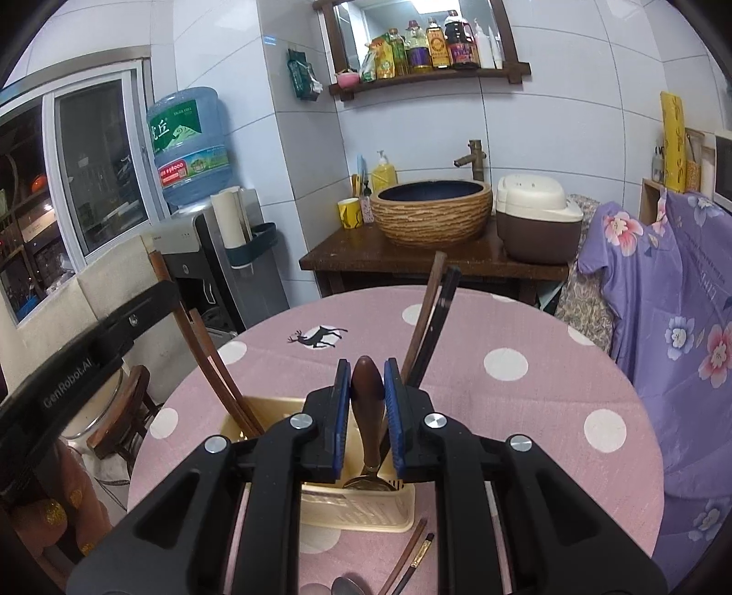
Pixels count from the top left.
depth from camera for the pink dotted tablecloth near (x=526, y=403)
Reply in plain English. Looking through the camera, the pink dotted tablecloth near (x=526, y=403) is about 30.9 centimeters away.
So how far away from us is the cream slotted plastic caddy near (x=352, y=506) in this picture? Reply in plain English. The camera sees the cream slotted plastic caddy near (x=352, y=506) at a depth of 15.2 centimeters.
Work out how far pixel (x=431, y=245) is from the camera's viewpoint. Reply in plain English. The distance between the camera and pixel (x=431, y=245) comes out to 75.0 centimeters.
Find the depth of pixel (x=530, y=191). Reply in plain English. Measured from the camera, pixel (x=530, y=191) is 51.8 centimeters away.
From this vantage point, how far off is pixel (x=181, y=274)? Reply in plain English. Relative to the camera, pixel (x=181, y=274) sits at a depth of 82.4 centimeters.
